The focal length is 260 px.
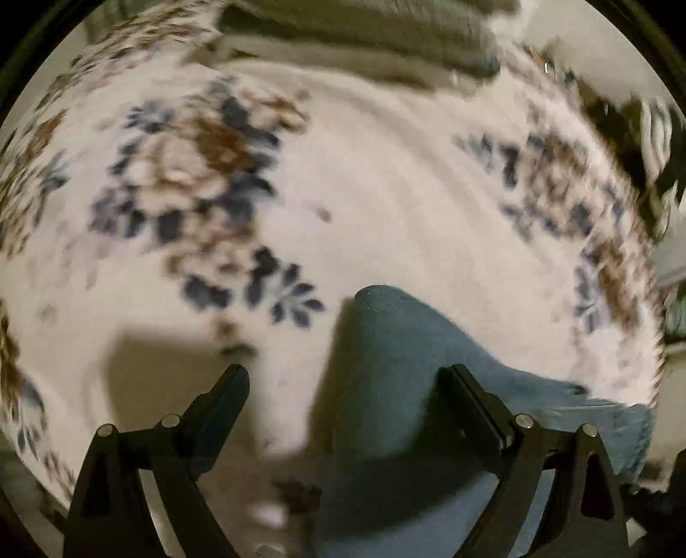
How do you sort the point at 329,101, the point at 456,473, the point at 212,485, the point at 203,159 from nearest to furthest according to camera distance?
the point at 456,473, the point at 212,485, the point at 203,159, the point at 329,101

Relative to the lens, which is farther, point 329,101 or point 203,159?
point 329,101

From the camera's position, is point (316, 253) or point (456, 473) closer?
point (456, 473)

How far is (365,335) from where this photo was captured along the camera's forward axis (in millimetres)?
121

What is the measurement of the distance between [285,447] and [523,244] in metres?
0.21

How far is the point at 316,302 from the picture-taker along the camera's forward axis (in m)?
0.13

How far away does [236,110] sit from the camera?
0.16 metres

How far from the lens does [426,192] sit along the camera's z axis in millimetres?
166

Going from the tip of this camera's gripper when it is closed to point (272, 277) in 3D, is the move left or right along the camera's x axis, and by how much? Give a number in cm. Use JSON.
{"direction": "left", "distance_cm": 3.8}

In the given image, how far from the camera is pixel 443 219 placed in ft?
0.53

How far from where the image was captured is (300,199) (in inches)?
5.83

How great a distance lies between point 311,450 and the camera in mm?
114

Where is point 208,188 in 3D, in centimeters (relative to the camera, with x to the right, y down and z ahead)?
(-8.6, -6.5, 14.0)

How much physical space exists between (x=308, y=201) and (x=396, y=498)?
157 mm

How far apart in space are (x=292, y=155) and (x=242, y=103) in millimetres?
84

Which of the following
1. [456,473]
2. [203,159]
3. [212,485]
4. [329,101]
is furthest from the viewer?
[329,101]

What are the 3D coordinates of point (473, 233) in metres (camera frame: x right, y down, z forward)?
(0.089, -0.040, 0.164)

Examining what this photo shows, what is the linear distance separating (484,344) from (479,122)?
0.23 m

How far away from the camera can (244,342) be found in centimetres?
12.3

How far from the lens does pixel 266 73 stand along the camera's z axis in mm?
182

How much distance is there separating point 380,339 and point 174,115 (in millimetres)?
245

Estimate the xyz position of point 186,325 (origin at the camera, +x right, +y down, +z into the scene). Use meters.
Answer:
(-0.084, 0.018, 0.119)

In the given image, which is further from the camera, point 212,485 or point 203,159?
point 203,159

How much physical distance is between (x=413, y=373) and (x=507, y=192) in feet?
0.60

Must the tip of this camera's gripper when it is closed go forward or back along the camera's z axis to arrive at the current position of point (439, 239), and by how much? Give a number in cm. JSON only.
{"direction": "forward", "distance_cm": 2.7}

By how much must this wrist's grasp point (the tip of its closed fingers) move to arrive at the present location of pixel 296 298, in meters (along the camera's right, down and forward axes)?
(-0.025, -0.031, 0.001)

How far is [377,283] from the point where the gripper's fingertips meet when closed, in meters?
0.04
